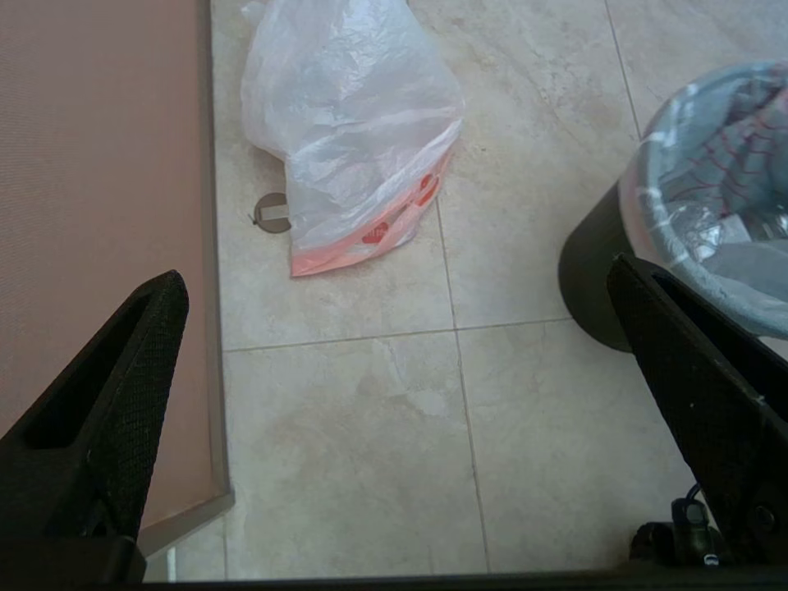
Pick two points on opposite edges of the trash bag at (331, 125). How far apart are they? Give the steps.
True span ≈ 26.3 cm
Endpoints: (263, 148), (457, 84)
Apparent span = √((457 - 263)² + (148 - 84)²) = 204 px
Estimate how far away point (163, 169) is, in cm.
54.3
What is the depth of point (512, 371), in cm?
67.5
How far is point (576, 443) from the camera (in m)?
0.653
